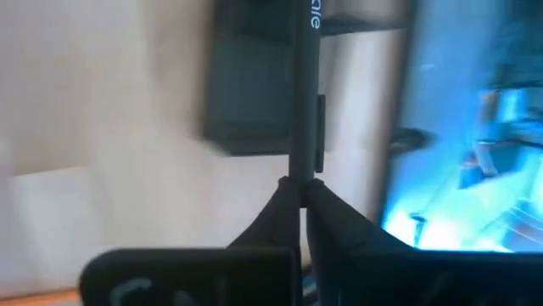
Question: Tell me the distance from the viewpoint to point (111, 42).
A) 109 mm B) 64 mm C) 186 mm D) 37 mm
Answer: C)

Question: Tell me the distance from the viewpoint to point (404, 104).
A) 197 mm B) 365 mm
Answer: B)

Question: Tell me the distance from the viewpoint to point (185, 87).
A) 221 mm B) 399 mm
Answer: A)

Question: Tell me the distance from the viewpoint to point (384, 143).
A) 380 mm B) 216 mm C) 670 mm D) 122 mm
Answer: A)

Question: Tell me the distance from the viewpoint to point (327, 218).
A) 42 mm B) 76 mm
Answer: B)

